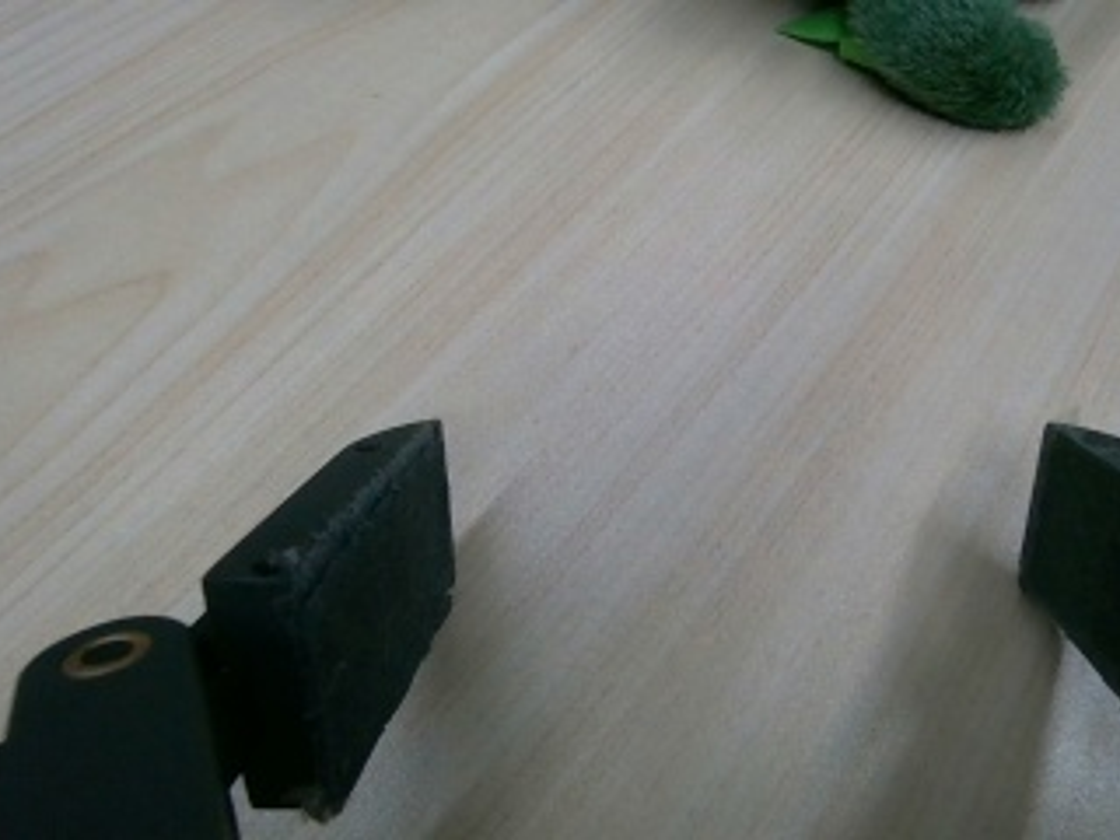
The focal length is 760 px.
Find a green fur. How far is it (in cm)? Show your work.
Position in the image: (964, 54)
Endpoints: (869, 64), (1058, 64)
Size in pixels = 1058 - 869 = 189 px
Physical size ≈ 3.3 cm
Depth = focal length * physical size / size in pixels = 760 * 3.3 / 189 = 13.3 cm
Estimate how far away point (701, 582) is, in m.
0.105
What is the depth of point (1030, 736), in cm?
9.6
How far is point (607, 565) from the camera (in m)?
0.106
